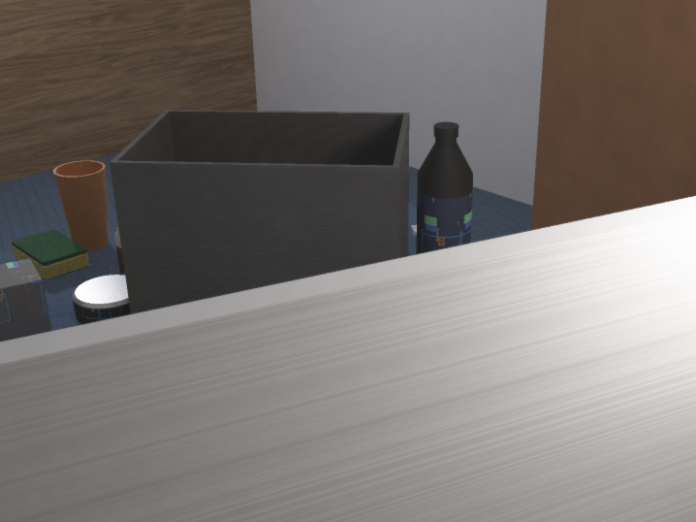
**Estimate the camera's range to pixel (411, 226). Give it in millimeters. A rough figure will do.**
The camera is 1322 mm from pixel (411, 226).

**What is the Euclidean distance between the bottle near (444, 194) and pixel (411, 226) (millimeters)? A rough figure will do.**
217 mm

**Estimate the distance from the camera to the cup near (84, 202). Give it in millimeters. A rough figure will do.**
Looks like 1251 mm.

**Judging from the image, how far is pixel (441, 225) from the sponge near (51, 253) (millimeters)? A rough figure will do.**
I get 517 mm.

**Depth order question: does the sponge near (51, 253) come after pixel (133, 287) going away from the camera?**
yes

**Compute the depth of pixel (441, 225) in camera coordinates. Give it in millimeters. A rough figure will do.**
Roughly 1126 mm.

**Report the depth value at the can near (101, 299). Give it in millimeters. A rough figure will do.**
It's about 1077 mm away.

